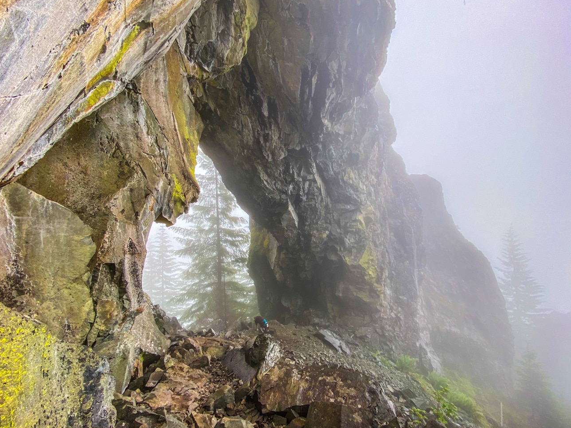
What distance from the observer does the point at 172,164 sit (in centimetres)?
665

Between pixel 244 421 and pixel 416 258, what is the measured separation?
20.9 metres

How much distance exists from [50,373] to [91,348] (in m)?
1.43

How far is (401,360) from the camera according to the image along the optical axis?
1261cm

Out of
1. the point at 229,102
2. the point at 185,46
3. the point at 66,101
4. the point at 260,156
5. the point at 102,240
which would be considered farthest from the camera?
the point at 260,156

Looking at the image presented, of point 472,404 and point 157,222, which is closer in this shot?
point 157,222

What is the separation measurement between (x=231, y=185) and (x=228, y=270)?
652cm

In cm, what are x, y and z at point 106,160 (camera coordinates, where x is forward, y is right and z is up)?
(453, -344, 103)

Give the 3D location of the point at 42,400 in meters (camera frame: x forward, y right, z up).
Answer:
(2.43, -2.54, -1.95)

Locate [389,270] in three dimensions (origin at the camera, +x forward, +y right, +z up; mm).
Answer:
(16890, 7322, -3980)

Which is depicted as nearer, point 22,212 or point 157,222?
point 22,212

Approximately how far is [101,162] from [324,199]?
11557 millimetres

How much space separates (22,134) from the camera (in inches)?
93.0

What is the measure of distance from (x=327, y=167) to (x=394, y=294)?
32.6 ft

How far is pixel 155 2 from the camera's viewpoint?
3.25 metres

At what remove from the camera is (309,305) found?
1542cm

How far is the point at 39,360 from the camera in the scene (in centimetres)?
248

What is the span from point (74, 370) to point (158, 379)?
2639 mm

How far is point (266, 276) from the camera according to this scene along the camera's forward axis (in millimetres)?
16267

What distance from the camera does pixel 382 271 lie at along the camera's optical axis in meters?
15.6

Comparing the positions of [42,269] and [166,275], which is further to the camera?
[166,275]

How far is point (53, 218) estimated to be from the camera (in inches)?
135

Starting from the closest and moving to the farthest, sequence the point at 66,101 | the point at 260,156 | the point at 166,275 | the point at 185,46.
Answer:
1. the point at 66,101
2. the point at 185,46
3. the point at 260,156
4. the point at 166,275
